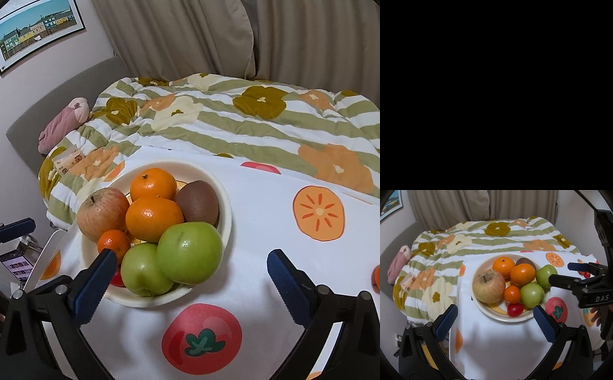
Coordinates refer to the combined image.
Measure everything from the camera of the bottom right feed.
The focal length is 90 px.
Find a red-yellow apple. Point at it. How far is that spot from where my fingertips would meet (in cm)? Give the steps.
Where the fingertips would meet: at (495, 302), depth ≈ 13.1 cm
Red-yellow apple: at (488, 286), depth ≈ 16.5 cm
Forward = object depth - fingertip depth = 16.5 - 13.1 = 3.4 cm
Right of the fingertips ≈ -1.3 cm
Down from the fingertips ≈ -2.1 cm
Total distance = √(forward² + right² + down²) = √(3.4² + (-1.3)² + (-2.1)²) = 4.2 cm
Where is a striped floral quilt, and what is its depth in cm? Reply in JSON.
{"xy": [482, 238], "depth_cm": 73.6}
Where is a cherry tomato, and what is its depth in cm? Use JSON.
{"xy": [515, 309], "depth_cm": 17.0}
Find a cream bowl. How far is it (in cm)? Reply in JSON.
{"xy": [482, 307], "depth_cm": 17.6}
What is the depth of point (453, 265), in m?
0.59
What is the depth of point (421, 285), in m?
0.47
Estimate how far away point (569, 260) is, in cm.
28.7
